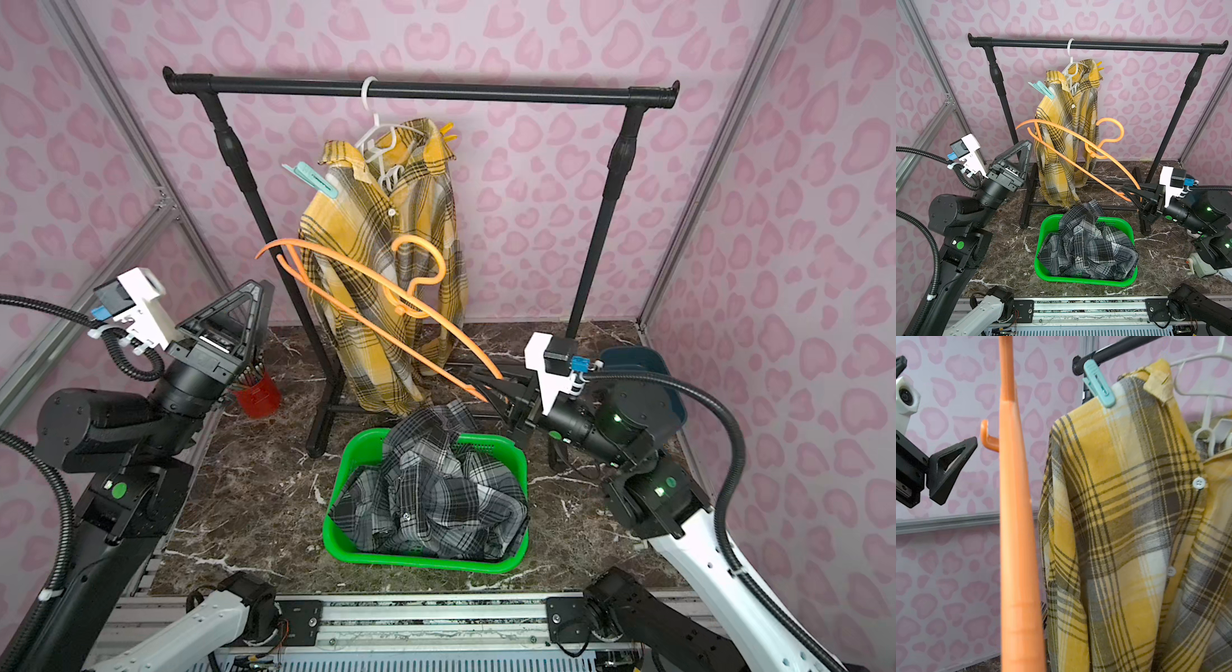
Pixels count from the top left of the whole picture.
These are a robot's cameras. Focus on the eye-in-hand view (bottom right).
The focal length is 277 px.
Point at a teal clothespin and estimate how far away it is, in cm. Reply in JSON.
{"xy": [1098, 385], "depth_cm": 30.6}
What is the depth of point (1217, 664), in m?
0.402
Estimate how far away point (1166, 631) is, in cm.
39.0
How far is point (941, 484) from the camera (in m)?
0.308
